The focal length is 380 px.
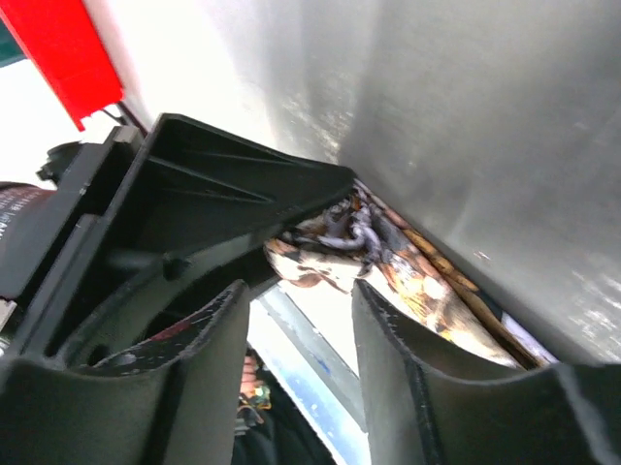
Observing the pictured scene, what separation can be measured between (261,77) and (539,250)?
14.1cm

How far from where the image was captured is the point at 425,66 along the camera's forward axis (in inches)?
4.06

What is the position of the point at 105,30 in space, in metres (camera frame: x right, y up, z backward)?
(-0.225, 0.225, -0.411)

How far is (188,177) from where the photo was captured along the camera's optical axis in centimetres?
14.4

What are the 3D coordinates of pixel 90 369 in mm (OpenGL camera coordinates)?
(-37, -23, -64)

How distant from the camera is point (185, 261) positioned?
125 mm

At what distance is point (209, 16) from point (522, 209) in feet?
0.579

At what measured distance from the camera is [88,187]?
131mm

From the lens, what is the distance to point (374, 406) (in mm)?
103

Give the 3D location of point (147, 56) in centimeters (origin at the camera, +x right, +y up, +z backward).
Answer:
(-14.3, 15.7, -33.0)

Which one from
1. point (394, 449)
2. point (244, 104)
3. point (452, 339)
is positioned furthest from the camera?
point (244, 104)

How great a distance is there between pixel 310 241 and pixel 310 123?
0.172ft

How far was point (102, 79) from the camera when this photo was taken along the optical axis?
1.567 ft

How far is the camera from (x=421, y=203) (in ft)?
0.445

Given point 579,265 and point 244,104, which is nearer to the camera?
point 579,265

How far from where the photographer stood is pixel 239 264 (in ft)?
0.574

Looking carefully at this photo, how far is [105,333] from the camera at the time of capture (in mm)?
107

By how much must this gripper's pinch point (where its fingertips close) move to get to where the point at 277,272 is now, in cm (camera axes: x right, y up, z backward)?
(-1.2, 0.3, -2.9)

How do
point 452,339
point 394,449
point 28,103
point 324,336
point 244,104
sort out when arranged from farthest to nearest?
point 28,103 > point 324,336 > point 244,104 > point 452,339 > point 394,449

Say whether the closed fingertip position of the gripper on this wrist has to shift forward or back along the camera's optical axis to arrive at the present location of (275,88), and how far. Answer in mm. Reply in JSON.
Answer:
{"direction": "forward", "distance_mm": 28}

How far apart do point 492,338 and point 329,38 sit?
0.120 m

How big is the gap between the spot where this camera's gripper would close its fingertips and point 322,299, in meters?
0.147

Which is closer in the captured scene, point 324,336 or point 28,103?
point 324,336

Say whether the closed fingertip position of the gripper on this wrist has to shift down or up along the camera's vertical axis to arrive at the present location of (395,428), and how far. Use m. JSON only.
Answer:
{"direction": "down", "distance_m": 0.021}

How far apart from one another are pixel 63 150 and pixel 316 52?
1.553 ft
